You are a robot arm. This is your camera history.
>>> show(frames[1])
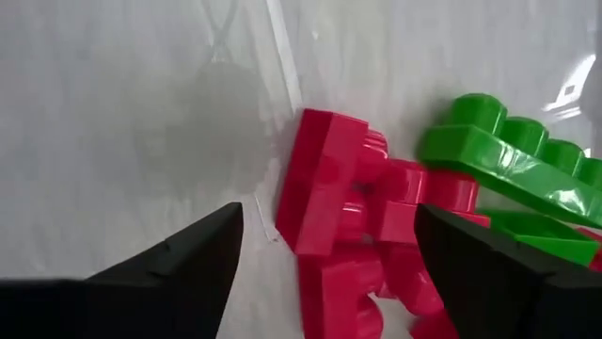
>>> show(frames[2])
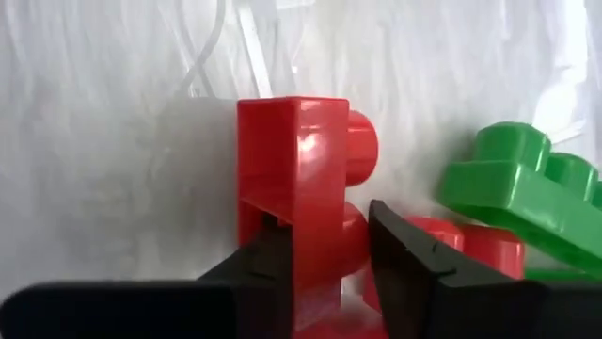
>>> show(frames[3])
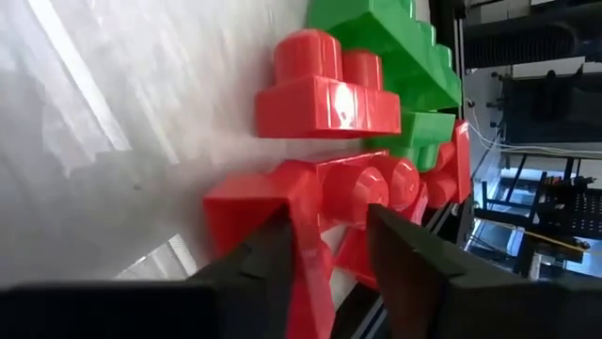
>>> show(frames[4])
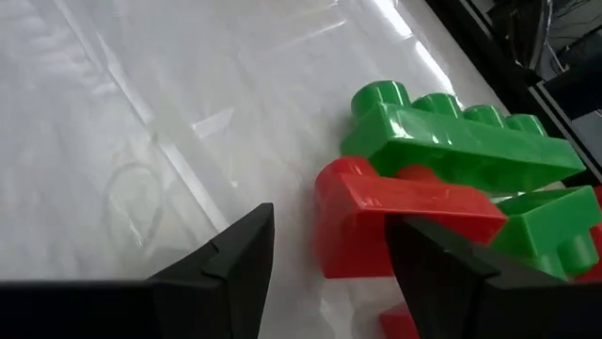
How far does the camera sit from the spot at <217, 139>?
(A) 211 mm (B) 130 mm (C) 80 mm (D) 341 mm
(B) 130 mm

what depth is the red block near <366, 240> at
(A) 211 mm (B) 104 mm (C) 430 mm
(B) 104 mm

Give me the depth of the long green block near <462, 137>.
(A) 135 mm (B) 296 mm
(A) 135 mm

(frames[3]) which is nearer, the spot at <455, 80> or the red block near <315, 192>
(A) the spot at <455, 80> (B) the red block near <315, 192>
(B) the red block near <315, 192>

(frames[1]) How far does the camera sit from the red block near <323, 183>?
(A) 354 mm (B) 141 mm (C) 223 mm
(B) 141 mm

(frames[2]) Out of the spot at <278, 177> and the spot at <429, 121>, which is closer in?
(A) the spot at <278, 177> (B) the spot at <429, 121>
(A) the spot at <278, 177>

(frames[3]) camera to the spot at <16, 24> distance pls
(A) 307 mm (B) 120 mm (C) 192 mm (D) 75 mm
(D) 75 mm

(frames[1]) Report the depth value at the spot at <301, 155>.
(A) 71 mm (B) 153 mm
(B) 153 mm

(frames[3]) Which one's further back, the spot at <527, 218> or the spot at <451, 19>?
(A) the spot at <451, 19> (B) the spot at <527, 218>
(B) the spot at <527, 218>

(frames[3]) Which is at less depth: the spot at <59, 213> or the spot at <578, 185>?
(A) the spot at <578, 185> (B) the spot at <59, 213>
(B) the spot at <59, 213>

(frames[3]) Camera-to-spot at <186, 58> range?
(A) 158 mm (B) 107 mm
(B) 107 mm

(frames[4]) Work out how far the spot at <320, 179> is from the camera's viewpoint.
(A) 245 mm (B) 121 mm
(B) 121 mm

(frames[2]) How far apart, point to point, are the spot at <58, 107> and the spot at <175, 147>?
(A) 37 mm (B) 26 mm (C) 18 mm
(A) 37 mm

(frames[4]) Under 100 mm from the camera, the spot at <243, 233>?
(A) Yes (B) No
(A) Yes

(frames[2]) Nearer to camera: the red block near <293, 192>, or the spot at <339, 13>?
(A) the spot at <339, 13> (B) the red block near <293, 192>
(B) the red block near <293, 192>

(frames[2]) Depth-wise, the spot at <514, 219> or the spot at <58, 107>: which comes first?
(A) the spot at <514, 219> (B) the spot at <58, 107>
(B) the spot at <58, 107>

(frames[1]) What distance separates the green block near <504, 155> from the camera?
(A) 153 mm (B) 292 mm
(A) 153 mm

